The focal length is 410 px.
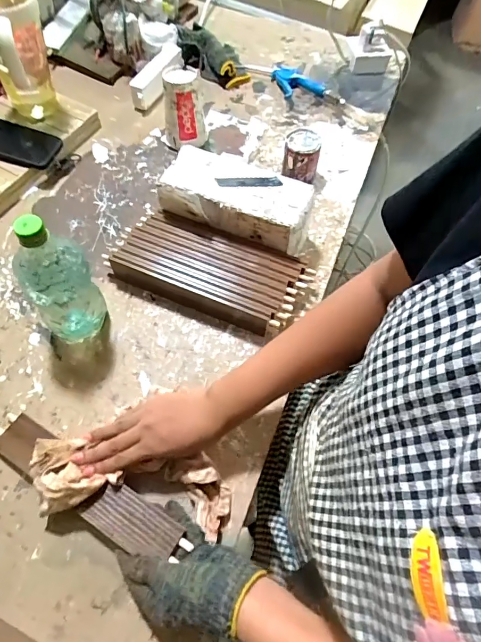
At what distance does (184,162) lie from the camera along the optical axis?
0.632m

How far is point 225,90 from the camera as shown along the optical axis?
3.169ft

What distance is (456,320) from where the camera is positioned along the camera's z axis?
0.734 ft

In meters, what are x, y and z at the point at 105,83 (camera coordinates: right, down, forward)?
(-0.320, -0.560, 0.959)

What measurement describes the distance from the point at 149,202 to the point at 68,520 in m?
0.529

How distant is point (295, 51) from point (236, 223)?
811 millimetres

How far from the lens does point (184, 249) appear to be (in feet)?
2.053

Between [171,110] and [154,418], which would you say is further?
[171,110]

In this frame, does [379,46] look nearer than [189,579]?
No

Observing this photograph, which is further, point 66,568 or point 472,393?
point 66,568

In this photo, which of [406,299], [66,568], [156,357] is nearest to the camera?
[406,299]

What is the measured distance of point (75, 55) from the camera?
99.2 cm

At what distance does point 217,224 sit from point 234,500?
1.296 ft

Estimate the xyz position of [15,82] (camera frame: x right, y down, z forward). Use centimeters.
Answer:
(-39.4, -41.9, 71.2)

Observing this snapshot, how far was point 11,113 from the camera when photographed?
31.66 inches

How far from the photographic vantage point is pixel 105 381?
0.565 meters

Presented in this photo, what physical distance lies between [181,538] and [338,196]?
2.051 feet

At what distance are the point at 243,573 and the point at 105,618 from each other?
16.9 centimetres

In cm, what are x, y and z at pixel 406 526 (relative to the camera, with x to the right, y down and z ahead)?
(9.3, 11.6, 22.9)

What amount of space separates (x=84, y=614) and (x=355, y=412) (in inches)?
14.76

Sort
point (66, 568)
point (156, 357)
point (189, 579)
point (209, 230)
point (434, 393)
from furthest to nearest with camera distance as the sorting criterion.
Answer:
point (209, 230) → point (156, 357) → point (66, 568) → point (189, 579) → point (434, 393)

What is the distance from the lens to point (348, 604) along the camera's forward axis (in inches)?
10.88

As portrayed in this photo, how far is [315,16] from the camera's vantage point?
5.134ft
